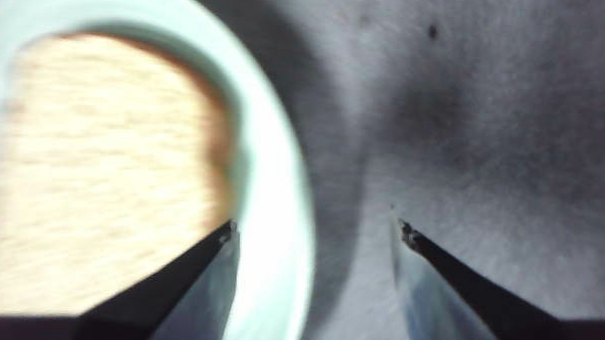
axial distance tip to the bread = 50 mm
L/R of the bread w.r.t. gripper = Left
